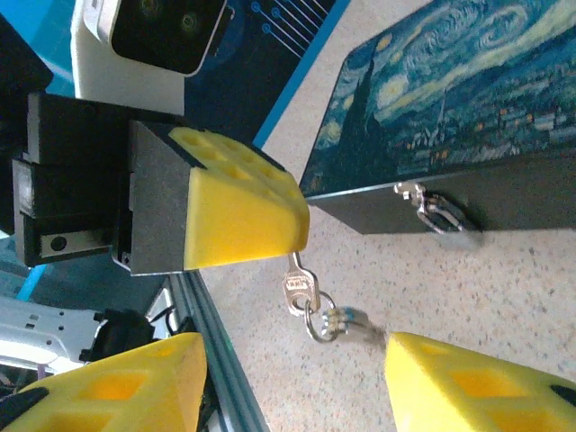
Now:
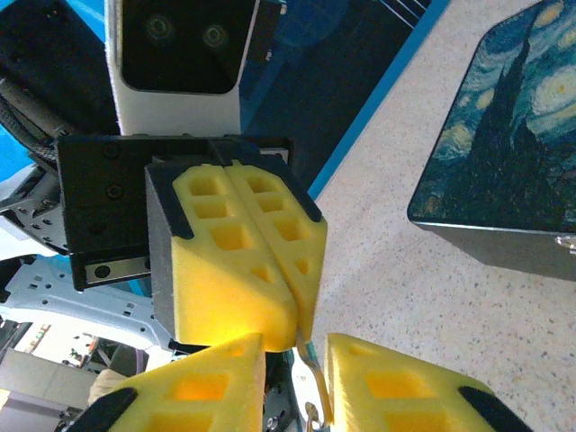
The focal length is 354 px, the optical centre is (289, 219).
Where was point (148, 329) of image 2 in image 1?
[56, 342]
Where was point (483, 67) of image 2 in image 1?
[346, 80]
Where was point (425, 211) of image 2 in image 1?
[310, 188]
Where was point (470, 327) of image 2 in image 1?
[355, 284]
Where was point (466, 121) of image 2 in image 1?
[337, 119]
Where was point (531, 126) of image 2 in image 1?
[376, 117]
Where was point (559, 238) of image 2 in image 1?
[396, 188]
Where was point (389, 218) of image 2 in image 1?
hidden
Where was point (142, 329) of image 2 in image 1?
[49, 342]
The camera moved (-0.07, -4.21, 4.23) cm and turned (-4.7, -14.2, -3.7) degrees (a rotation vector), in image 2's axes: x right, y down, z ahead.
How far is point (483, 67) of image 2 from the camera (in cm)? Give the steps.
Match in image 1: (346, 80)
Lens distortion: small
Without the rotation = (346, 80) rotated by (4.7, 14.2, 3.7) degrees = (457, 40)
Disparity in y = 40 - 67 = -27 px
Pixels from centre = 40 - 219 = -179 px
Depth = (focal length * move down - pixels from centre * move ahead) / disparity = (354 * (-4.21) - (-179) * 4.23) / (-27) = (-1490.34 - (-757.17)) / (-27) = -733.17 / (-27) = 27.2 cm
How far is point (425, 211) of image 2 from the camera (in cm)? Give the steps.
Match in image 1: (310, 188)
Lens distortion: small
Without the rotation = (310, 188) rotated by (4.7, 14.2, 3.7) degrees = (405, 161)
Disparity in y = 161 - 211 = -50 px
Pixels from centre = 161 - 219 = -58 px
Depth = (focal length * move down - pixels from centre * move ahead) / disparity = (354 * (-4.21) - (-58) * 4.23) / (-50) = (-1490.34 - (-245.34)) / (-50) = -1245 / (-50) = 24.9 cm
